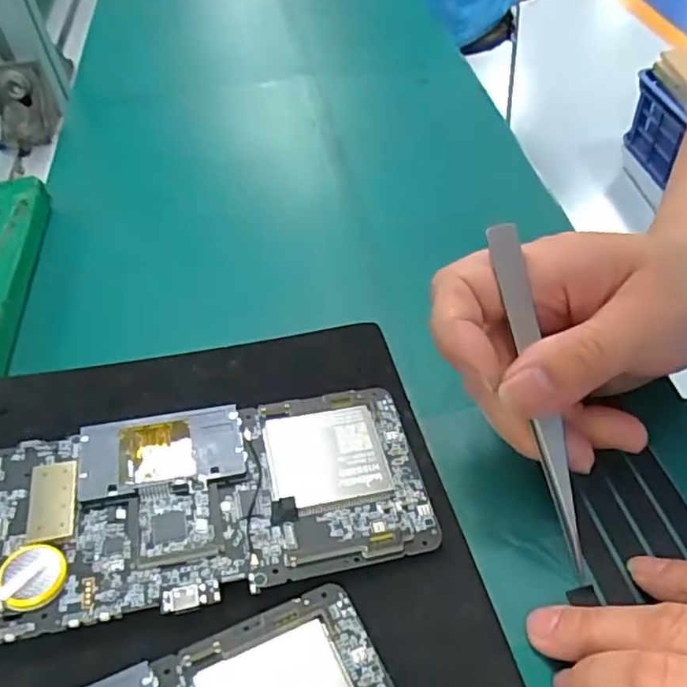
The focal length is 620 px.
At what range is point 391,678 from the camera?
17.9 cm

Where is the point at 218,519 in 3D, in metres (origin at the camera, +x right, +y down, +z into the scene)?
(-0.043, 0.061, 0.211)

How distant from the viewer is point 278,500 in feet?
0.708

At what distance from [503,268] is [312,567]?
0.119 m

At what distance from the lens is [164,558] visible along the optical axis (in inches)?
7.84

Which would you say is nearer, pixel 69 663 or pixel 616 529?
pixel 69 663

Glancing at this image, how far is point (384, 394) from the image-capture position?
253 mm

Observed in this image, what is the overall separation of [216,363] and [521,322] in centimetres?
13.0

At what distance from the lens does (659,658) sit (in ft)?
0.478

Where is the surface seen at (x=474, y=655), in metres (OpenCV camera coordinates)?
(0.041, 0.097, 0.185)

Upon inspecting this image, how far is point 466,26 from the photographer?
1.114m

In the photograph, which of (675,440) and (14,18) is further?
(14,18)

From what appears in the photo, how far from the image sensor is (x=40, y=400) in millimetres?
252

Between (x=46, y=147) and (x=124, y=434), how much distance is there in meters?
0.279

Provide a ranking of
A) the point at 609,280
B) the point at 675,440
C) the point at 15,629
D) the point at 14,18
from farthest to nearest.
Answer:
1. the point at 14,18
2. the point at 675,440
3. the point at 609,280
4. the point at 15,629

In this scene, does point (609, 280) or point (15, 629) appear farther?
point (609, 280)

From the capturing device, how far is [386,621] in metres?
0.193

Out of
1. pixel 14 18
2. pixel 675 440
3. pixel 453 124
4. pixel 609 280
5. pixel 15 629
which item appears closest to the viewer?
pixel 15 629

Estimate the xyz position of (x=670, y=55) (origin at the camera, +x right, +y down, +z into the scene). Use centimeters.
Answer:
(73.0, -63.6, 140.2)

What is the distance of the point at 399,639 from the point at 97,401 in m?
0.150

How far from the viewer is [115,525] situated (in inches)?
8.15

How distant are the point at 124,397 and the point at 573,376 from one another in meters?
0.173

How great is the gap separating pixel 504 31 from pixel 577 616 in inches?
48.08
